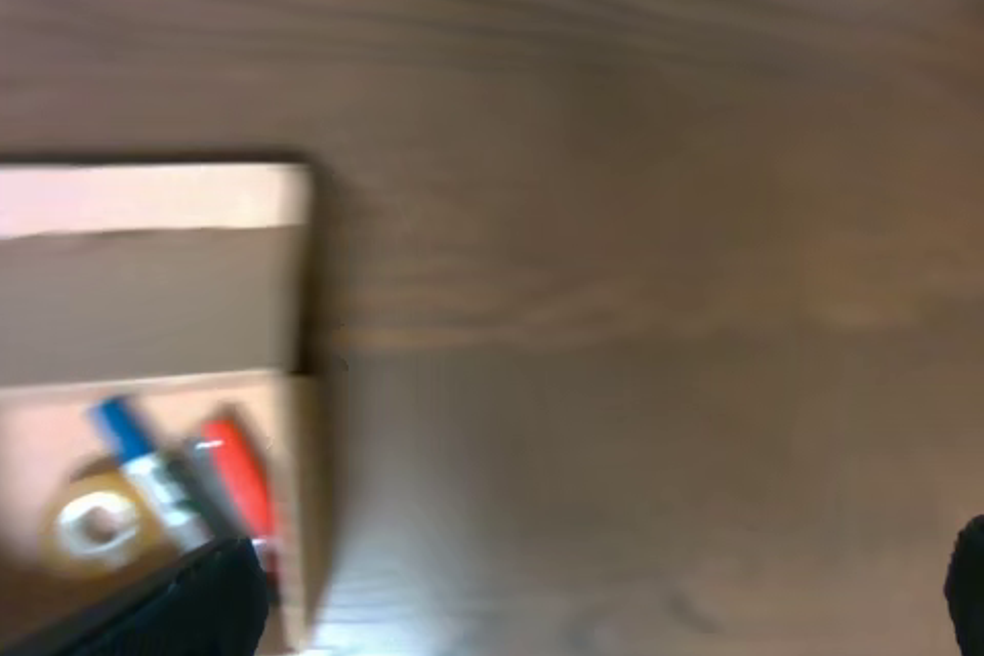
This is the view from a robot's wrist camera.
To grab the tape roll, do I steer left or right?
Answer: left
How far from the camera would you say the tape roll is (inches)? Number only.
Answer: 15.0
